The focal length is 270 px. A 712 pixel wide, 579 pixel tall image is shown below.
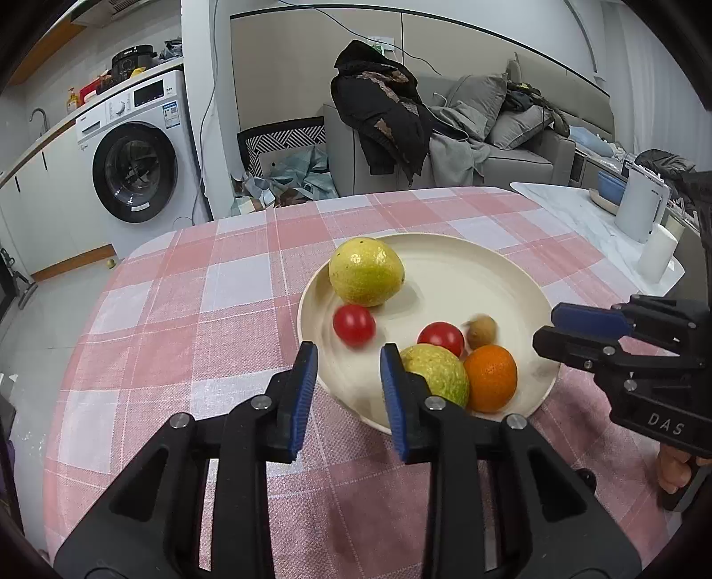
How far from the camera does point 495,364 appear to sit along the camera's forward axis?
0.129m

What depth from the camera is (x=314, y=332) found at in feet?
0.605

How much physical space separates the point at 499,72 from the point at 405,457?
8.592ft

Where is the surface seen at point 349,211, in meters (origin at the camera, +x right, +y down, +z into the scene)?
(0.001, -0.092, 0.362)

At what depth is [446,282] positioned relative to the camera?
235 mm

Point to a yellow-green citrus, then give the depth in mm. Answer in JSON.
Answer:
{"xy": [366, 272], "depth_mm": 186}

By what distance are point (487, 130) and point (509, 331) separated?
1.480 metres

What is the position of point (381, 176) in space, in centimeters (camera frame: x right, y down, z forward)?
(11.9, -38.3, 96.1)

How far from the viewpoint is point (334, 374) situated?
16.5 cm

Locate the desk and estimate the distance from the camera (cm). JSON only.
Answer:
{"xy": [187, 285], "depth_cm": 25.1}

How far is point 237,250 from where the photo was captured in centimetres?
29.8

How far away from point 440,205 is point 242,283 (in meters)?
0.289

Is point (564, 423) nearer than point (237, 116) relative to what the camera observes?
Yes

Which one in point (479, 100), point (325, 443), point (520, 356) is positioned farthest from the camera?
point (479, 100)

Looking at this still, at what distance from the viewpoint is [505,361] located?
12.9cm

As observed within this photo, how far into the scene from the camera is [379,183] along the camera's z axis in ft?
3.214

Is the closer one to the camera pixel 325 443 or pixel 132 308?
pixel 325 443

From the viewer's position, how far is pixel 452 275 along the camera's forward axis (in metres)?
0.240

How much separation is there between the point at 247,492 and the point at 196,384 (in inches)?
6.15
